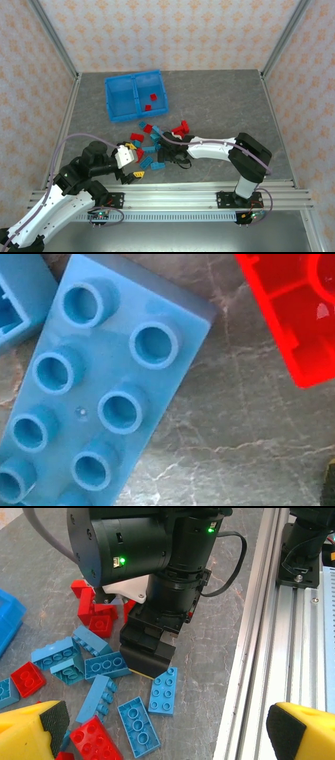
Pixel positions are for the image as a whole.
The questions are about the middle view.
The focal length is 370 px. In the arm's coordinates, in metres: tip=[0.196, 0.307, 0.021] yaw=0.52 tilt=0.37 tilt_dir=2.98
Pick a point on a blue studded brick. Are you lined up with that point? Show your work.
Blue studded brick: pixel (98, 398)
Spot straight below the gripper: (165, 453)
Offset right in the image ≈ -0.010 m
Offset up in the image ≈ 0.023 m
Image right, in the arm's axes = (cos(yaw), sin(yaw)) = (cos(0.52), sin(0.52)) = (0.868, 0.497)
Image up, in the arm's axes = (-sin(yaw), cos(yaw)) = (-0.497, 0.868)
Move = offset right × image right + offset up × image up = -0.010 × (0.868, 0.497) + 0.023 × (-0.497, 0.868) = (-0.020, 0.015) m
Target = tip + move = (0.196, 0.307) + (-0.020, 0.015) = (0.176, 0.322) m
Length of the move = √((-0.020)² + 0.015²) = 0.025 m
Lined up (within 0.02 m)? 0.025 ≥ 0.02, so no
